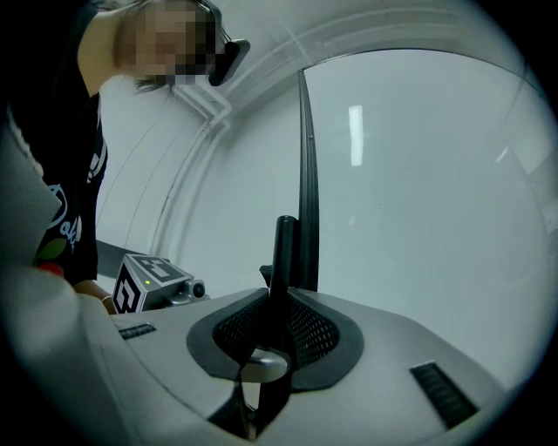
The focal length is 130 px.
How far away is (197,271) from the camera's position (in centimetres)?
110.4

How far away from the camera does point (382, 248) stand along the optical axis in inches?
16.16

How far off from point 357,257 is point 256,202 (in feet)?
2.275

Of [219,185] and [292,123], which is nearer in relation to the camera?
[292,123]

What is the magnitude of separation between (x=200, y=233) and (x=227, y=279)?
67.9cm

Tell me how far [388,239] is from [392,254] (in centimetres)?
6.0

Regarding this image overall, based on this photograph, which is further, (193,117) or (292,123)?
(193,117)

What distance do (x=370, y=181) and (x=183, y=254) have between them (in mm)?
1528

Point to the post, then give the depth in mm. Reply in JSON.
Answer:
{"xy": [283, 253], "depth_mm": 110}

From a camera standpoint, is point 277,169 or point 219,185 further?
point 219,185

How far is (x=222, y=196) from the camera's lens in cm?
122.2

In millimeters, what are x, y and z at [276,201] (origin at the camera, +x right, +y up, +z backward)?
(-19, 132, -801)

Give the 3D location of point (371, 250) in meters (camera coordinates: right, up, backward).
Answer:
(0.347, -0.103, -0.436)

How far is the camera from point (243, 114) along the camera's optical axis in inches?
67.47

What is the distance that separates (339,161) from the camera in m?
0.628

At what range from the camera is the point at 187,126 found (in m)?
1.148

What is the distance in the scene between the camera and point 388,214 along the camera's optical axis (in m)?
0.425

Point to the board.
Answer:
[419,192]

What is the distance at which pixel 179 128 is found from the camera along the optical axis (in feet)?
3.510
